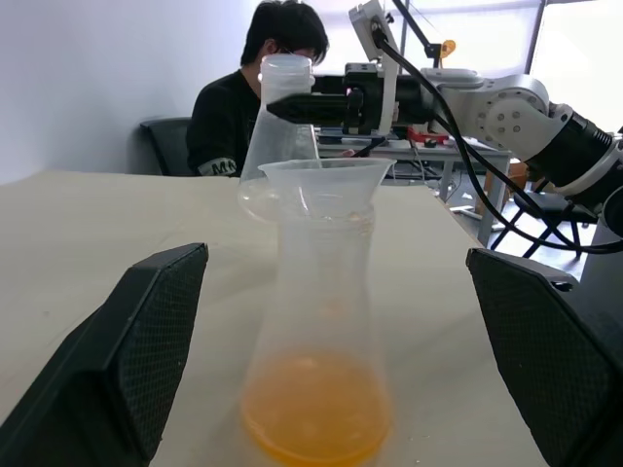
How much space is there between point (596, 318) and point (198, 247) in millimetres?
83

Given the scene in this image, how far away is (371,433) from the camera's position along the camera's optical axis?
0.213 metres

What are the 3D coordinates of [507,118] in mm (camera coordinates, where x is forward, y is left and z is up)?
(316, -164, 97)

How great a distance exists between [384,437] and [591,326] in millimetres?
179

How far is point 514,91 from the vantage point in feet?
1.013

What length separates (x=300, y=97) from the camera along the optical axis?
315 mm

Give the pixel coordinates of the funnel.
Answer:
(324, 187)

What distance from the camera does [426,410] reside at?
0.234 meters

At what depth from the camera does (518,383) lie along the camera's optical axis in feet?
0.257

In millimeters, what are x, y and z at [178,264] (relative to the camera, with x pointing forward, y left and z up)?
(81, 28, -6)

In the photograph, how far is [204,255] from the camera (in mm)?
99

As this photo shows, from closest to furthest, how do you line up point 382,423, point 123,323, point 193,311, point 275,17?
point 123,323 < point 193,311 < point 382,423 < point 275,17

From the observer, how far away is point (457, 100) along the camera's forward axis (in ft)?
1.072

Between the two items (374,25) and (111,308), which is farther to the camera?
(374,25)

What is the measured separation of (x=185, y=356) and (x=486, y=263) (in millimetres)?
72

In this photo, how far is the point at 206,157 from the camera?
95.5cm

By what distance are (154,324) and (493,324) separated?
0.077 metres
